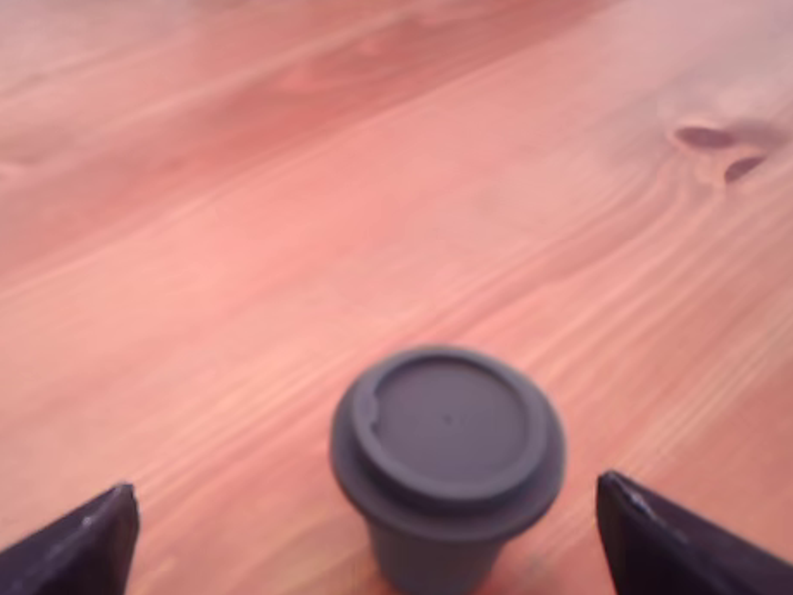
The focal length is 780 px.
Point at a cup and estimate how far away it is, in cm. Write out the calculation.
Pixel: (447, 442)
Edge pixels: (353, 385), (518, 534)
Size in pixels = √((518 - 353)² + (534 - 385)²) = 222 px
Actual size ≈ 3.3 cm
Distance = focal length · actual size / size in pixels = 780 · 3.3 / 222 = 11.6 cm
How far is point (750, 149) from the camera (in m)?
0.233
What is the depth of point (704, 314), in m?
0.188
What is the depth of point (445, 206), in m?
0.220
